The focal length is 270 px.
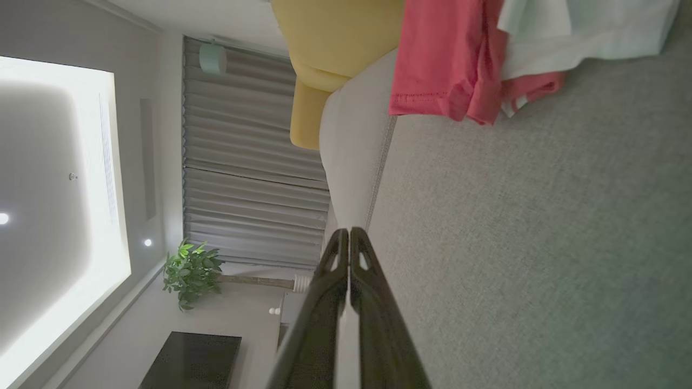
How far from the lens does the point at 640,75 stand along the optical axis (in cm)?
9.7

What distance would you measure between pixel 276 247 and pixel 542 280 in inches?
163.53

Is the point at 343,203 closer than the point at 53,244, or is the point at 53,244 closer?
the point at 343,203

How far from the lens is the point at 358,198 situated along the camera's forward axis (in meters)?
0.654

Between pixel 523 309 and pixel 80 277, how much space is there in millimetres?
3724

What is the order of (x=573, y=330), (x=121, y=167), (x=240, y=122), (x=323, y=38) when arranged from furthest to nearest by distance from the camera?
(x=240, y=122), (x=121, y=167), (x=323, y=38), (x=573, y=330)

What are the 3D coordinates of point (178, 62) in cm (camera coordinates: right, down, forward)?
(-197.4, -180.5, 305.2)

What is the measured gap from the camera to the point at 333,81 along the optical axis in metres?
1.575

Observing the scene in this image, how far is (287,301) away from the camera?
3033 mm

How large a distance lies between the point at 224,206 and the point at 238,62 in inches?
73.48

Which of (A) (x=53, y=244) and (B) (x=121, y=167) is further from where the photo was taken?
(B) (x=121, y=167)

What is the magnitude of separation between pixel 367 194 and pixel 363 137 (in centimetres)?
14.7

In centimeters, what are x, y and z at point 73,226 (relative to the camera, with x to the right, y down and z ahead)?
(-257.5, 9.4, 241.0)

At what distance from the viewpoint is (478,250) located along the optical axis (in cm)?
16.9

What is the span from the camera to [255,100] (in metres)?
3.345

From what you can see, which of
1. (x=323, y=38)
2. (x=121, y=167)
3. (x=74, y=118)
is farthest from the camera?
(x=121, y=167)

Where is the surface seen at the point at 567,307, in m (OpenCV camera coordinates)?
(0.098, 0.041, 0.116)

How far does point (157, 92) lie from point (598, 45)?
13.425 ft

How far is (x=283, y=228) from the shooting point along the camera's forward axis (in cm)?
399.4

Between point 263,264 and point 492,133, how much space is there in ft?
14.129

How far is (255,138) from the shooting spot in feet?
11.494

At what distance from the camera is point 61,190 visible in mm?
2217
